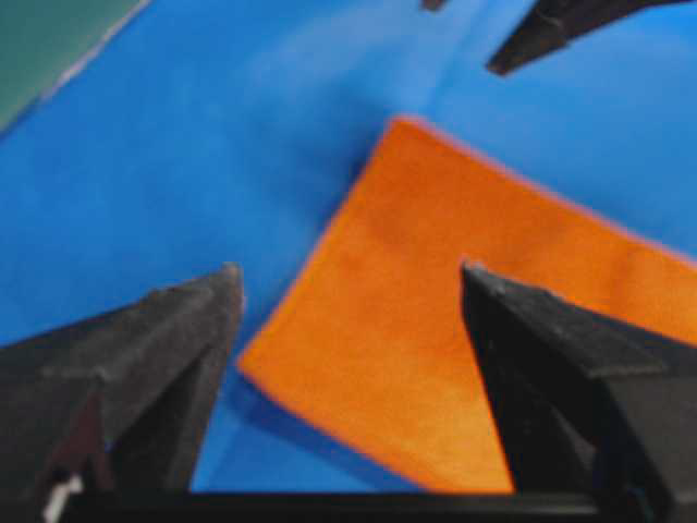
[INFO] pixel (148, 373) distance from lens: 9.5 cm
